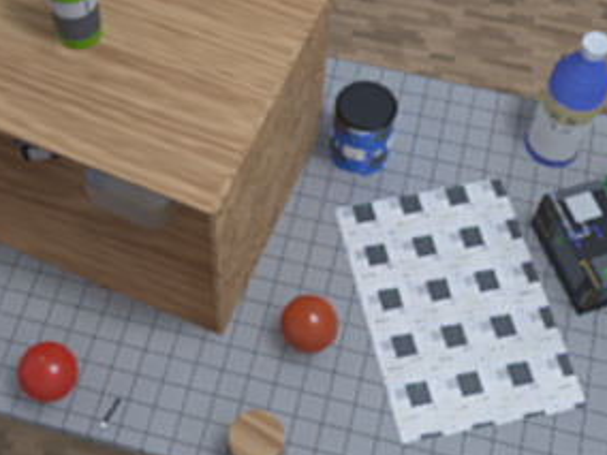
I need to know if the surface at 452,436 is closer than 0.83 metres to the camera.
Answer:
No
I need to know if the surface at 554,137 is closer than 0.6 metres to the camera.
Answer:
No
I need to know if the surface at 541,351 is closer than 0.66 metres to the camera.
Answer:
No
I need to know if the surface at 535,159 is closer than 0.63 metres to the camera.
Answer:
No
